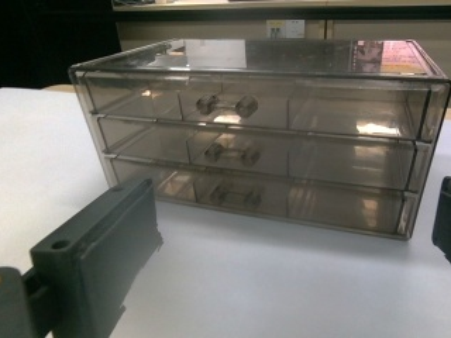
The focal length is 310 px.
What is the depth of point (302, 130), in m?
0.18
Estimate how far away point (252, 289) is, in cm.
17.1
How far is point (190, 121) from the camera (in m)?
0.20
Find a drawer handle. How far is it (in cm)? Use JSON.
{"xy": [209, 104], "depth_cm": 18.2}
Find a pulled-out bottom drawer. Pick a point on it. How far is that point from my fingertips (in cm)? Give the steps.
Where the fingertips would meet: pixel (291, 192), depth ≈ 11.2 cm
Pulled-out bottom drawer: pixel (346, 207), depth ≈ 19.7 cm
Forward = object depth - fingertip depth = 19.7 - 11.2 = 8.5 cm
Right of the fingertips ≈ 4.2 cm
Down from the fingertips ≈ 1.6 cm
Total distance = √(forward² + right² + down²) = √(8.5² + 4.2² + 1.6²) = 9.6 cm
